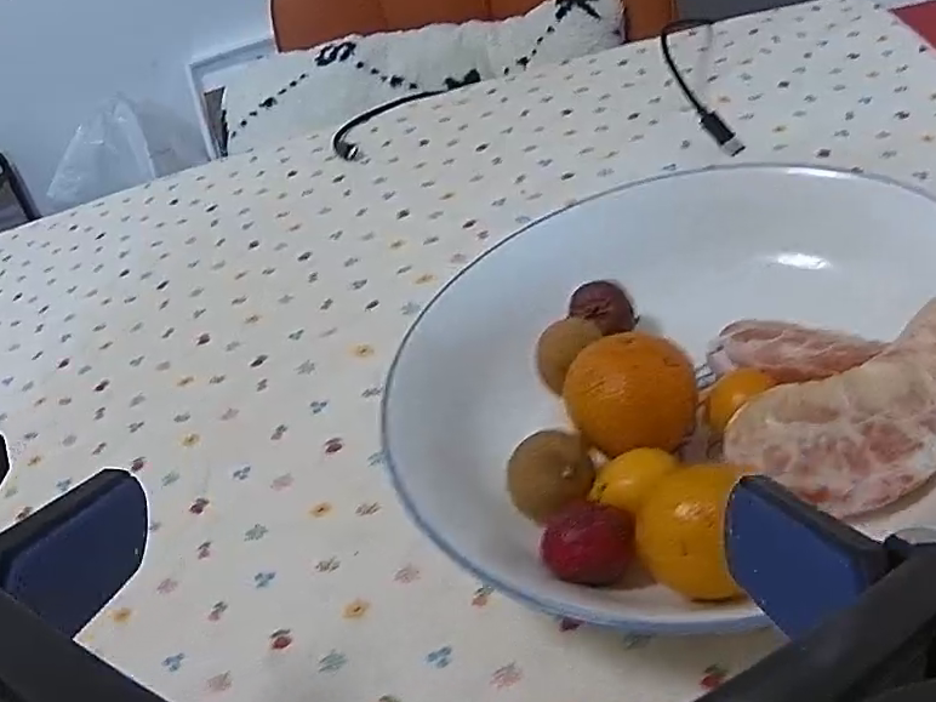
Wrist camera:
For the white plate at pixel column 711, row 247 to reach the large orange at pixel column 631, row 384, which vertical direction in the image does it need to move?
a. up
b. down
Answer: b
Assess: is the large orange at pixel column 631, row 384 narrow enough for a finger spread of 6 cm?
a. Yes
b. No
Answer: a
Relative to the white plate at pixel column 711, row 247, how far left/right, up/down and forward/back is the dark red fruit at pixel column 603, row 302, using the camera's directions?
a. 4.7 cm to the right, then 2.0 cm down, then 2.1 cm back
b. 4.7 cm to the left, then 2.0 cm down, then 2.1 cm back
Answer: b
